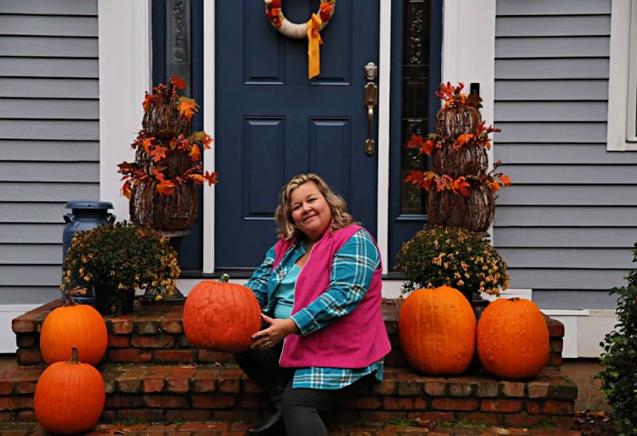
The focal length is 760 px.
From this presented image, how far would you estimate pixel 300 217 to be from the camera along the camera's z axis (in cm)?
305

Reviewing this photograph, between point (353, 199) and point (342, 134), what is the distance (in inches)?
15.6

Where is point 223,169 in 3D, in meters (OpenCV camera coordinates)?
(-0.57, -0.29, 4.51)

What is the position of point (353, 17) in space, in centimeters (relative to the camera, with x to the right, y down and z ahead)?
(21, -119, 447)

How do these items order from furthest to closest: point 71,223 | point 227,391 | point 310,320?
point 71,223, point 227,391, point 310,320

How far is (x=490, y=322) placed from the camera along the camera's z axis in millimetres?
3373

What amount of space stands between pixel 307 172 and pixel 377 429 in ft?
5.70

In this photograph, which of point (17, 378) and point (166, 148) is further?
point (166, 148)

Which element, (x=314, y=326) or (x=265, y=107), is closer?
(x=314, y=326)

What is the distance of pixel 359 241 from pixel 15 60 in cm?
249

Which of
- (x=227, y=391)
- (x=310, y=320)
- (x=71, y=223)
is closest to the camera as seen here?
(x=310, y=320)

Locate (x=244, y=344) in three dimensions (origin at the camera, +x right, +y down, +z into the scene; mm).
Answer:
(-291, 494, 2955)

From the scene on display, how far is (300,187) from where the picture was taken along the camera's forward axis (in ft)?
10.0

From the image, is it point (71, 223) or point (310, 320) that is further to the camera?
point (71, 223)

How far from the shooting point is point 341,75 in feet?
14.8

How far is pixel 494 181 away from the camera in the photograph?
4105 millimetres

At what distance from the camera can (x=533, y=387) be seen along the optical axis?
333cm

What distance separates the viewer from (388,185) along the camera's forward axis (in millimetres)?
4508

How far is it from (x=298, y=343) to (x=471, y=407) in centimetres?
92

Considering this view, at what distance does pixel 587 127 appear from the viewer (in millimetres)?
4324

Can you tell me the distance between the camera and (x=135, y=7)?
169 inches

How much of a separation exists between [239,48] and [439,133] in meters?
1.31

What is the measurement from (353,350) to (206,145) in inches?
64.1
